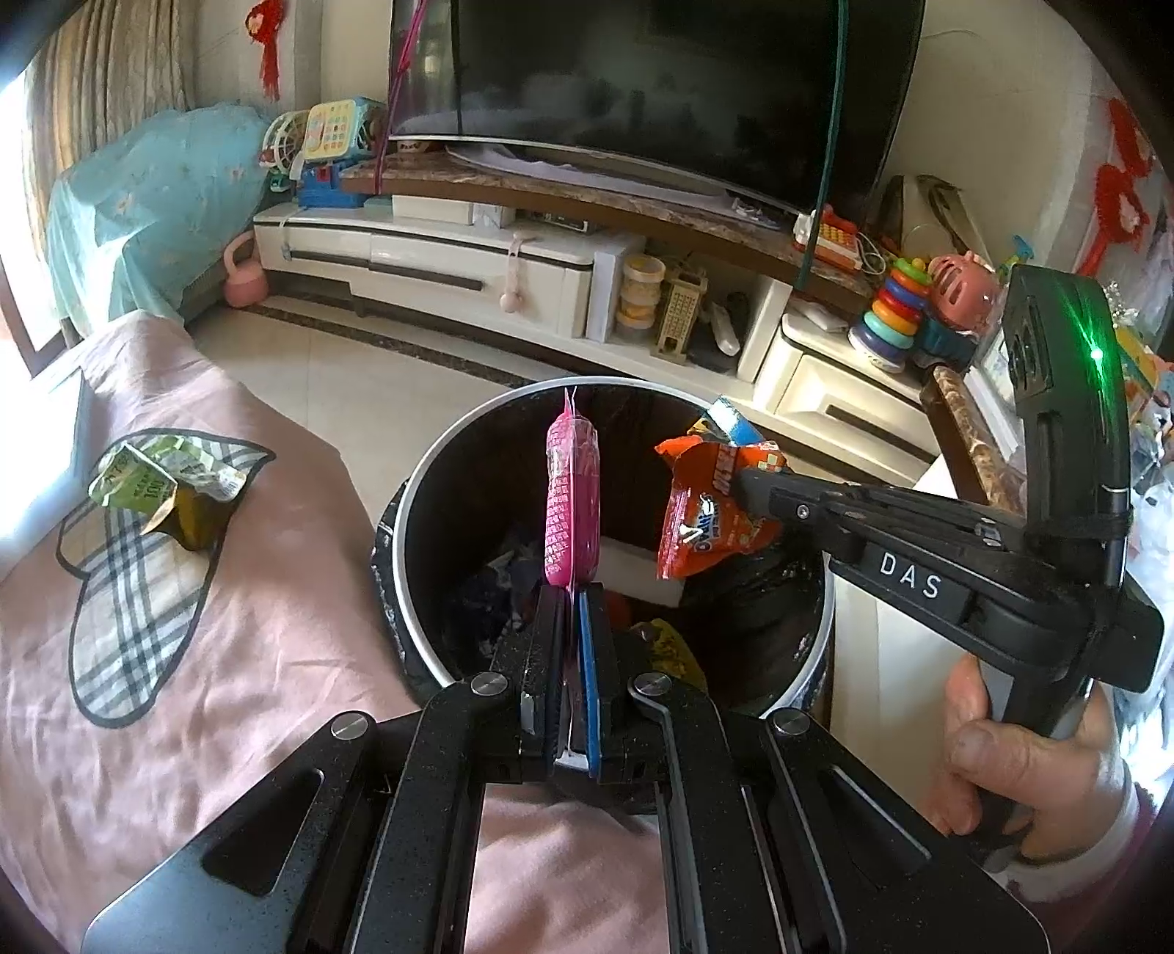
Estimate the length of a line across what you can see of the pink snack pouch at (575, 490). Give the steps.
Actual size ≈ 1.5 cm
Endpoints: (546, 490), (599, 491)
Apparent size = √((599 − 546)² + (491 − 490)²) = 53 px
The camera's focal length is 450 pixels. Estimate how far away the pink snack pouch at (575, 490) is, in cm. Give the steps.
Distance = focal length × actual size / apparent size = 450 × 1.5 / 53 = 12.7 cm
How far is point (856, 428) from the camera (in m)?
0.808
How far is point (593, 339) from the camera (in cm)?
96.8
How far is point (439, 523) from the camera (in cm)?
20.4
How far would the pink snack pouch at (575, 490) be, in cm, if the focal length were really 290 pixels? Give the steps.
Distance = focal length × actual size / apparent size = 290 × 1.5 / 53 = 8.2 cm
